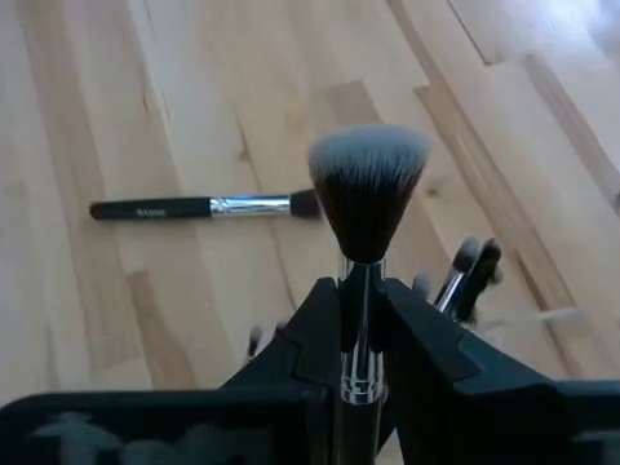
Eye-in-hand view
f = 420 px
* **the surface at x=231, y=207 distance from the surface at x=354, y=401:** 16.5 centimetres
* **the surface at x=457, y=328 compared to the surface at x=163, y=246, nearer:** the surface at x=457, y=328
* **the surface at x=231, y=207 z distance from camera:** 24.6 centimetres
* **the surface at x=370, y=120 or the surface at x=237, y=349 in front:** the surface at x=237, y=349
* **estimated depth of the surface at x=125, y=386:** 22.5 centimetres
